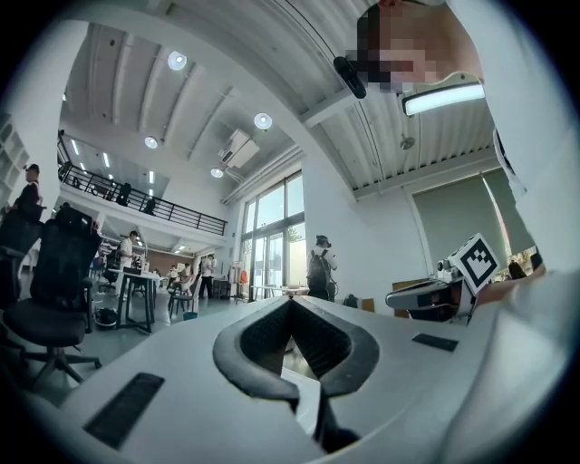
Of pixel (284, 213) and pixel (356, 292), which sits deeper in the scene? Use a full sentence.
In this photo, of pixel (284, 213) and pixel (356, 292), the more distant one is pixel (284, 213).

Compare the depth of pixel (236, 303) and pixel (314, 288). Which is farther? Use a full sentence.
Comparing pixel (314, 288) and pixel (236, 303), the more distant object is pixel (236, 303).

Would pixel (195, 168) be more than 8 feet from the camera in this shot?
Yes

